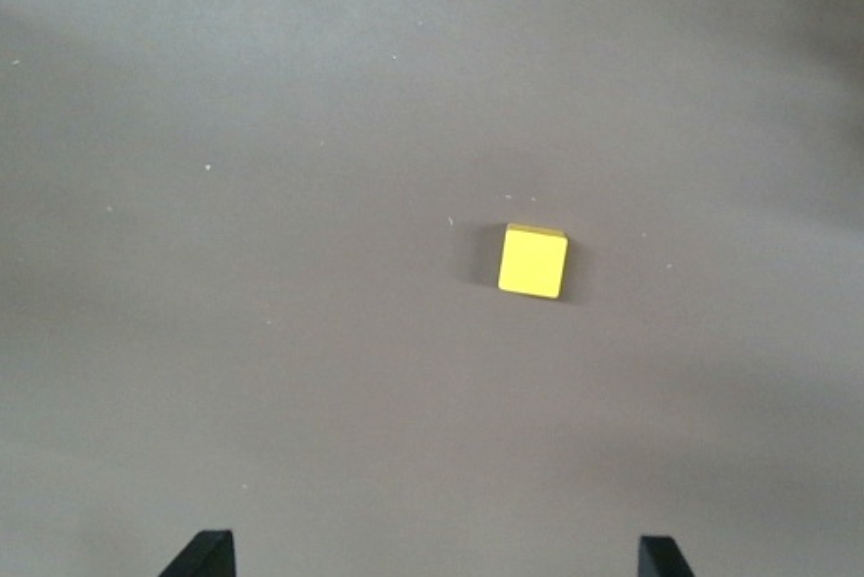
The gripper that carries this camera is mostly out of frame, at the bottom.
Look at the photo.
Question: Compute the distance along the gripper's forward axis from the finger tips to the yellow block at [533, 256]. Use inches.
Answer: About 15.9 in, forward only.

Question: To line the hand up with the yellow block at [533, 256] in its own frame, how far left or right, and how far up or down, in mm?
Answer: Aligning the claw with the yellow block at [533, 256] in gripper coordinates takes 50 mm right and 51 mm up.

